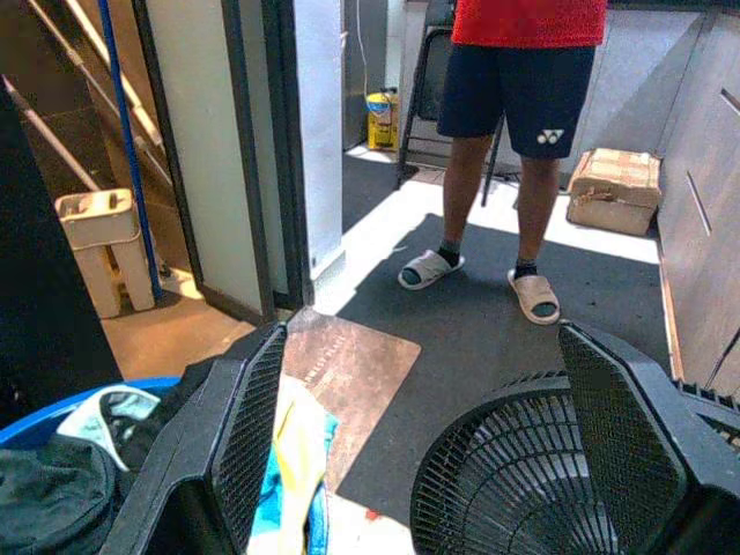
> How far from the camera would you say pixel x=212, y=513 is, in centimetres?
Around 7.0 cm.
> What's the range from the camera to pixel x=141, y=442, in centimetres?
Estimated at 41.0 cm.
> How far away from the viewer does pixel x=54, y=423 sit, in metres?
I'd say 0.402 m.
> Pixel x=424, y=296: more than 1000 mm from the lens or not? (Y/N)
Y
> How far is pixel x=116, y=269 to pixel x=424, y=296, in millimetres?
Looks like 897 mm.
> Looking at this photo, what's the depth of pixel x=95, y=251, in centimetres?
Maybe 123.5 cm.
